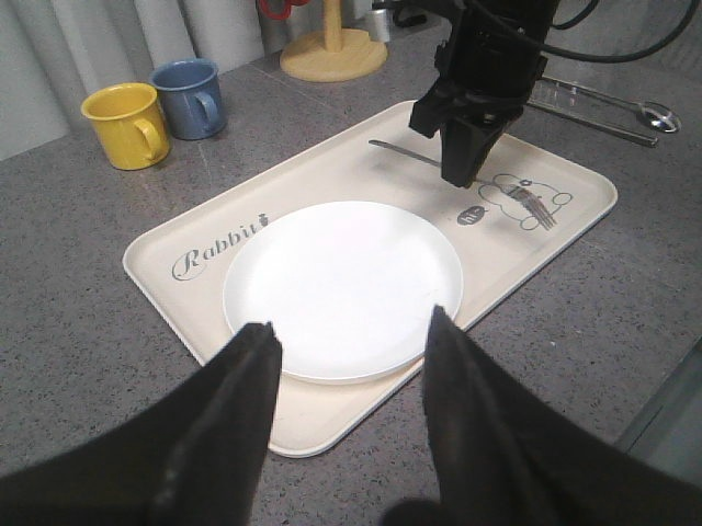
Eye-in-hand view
Question: If I flick the yellow mug at (123, 112) sideways toward whichever left-or-right border of the image is closest, does it go right or left?
Answer: Left

Question: With pixel columns counted from the left edge, is the yellow mug at (123, 112)'s column minus the centre column negative or positive?
Answer: Negative

Question: Sliding the camera sideways to get the blue mug at (187, 84) out of the shot quickest, which way should it move, left or right?
Answer: Right

